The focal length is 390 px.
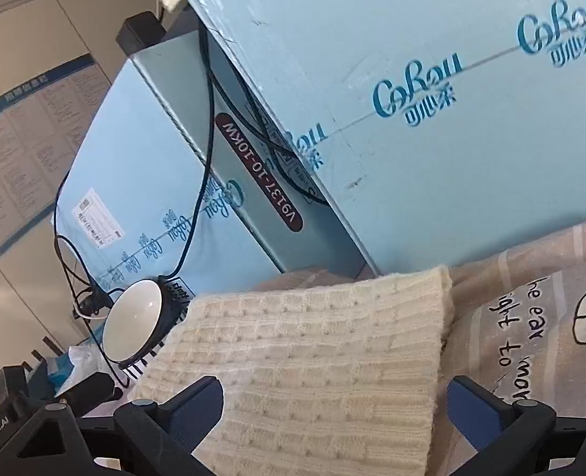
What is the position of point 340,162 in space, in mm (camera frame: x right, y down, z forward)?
(27, -45, 234)

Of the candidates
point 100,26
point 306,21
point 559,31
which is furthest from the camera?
point 100,26

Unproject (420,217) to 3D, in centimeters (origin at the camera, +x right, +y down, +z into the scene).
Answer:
(7.6, -1.3, 23.2)

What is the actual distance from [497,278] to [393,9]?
0.158 metres

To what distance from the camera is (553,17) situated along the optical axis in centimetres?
14.5

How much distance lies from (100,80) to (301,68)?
2.489 m

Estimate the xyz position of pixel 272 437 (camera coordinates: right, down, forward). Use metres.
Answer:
(-0.012, 0.100, 0.184)

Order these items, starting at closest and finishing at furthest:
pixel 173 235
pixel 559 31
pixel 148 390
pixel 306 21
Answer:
pixel 559 31
pixel 306 21
pixel 148 390
pixel 173 235

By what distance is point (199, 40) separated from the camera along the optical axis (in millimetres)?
291

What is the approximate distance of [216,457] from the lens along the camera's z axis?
0.187 metres

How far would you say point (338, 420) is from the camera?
0.553 feet

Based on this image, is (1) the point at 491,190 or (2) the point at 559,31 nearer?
(2) the point at 559,31

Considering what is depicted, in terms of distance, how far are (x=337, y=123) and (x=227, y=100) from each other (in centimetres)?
12.4

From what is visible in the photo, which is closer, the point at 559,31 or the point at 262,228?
the point at 559,31

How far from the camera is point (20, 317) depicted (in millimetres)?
1581

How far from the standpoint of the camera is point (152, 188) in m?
0.359

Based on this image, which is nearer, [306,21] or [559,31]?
[559,31]

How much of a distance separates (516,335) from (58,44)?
9.109 ft

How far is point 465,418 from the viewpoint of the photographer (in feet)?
0.347

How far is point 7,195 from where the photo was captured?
1.672 meters

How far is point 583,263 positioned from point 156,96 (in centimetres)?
30.2

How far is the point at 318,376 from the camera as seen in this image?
0.200 m

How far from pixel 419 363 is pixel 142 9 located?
3192mm
